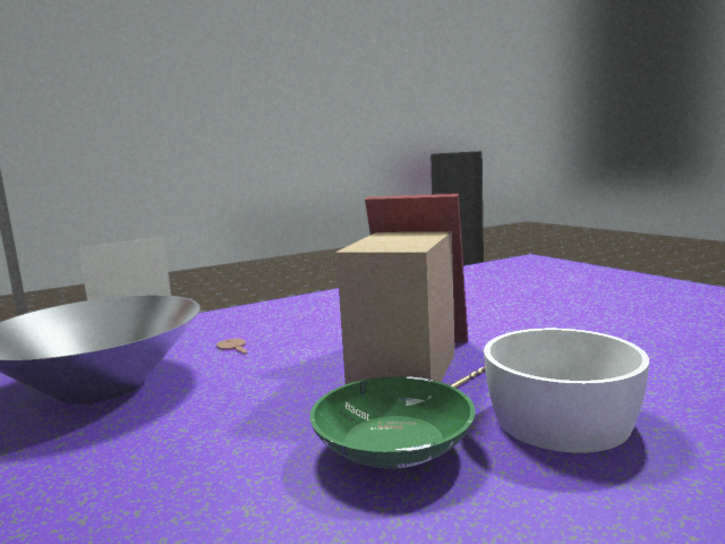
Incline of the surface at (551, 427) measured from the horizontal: 78 deg
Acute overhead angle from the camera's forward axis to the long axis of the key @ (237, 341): 35 deg
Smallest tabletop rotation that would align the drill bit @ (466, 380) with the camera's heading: 45 deg
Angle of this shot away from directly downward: 78 deg
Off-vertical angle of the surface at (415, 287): 0 deg
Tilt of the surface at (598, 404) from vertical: 5 deg
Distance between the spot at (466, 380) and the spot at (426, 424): 8.8 centimetres
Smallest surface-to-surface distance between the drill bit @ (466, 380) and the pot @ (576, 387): 3.9 centimetres
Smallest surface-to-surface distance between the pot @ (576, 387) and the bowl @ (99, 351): 23.8 centimetres
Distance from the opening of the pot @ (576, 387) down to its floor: 4.0 centimetres
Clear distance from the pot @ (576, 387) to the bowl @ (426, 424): 1.8 centimetres
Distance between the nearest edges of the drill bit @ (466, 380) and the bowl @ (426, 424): 4.7 centimetres
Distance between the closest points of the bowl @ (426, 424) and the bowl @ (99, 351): 14.2 centimetres
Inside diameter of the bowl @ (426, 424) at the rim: 9.7 centimetres
